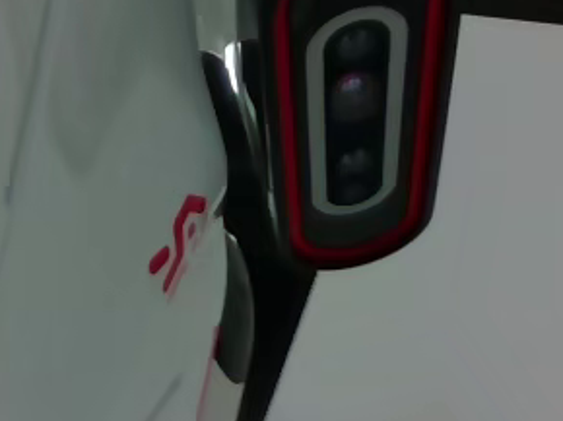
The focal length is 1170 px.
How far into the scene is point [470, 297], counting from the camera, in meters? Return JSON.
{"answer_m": 0.93}

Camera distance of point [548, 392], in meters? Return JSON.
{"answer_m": 0.88}

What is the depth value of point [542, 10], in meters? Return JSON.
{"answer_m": 1.46}

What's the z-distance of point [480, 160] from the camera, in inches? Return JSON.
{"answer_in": 39}

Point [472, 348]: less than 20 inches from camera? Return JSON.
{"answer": false}

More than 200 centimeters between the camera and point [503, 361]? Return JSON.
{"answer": false}

